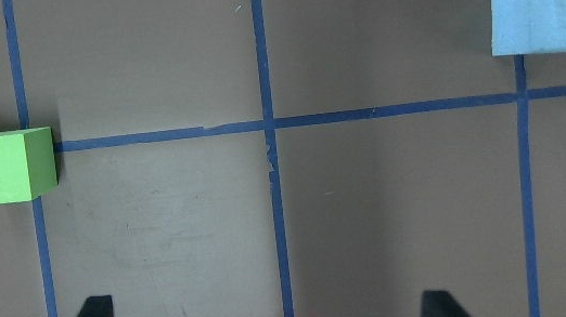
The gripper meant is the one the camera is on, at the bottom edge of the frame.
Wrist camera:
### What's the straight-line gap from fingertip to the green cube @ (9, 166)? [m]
0.360 metres

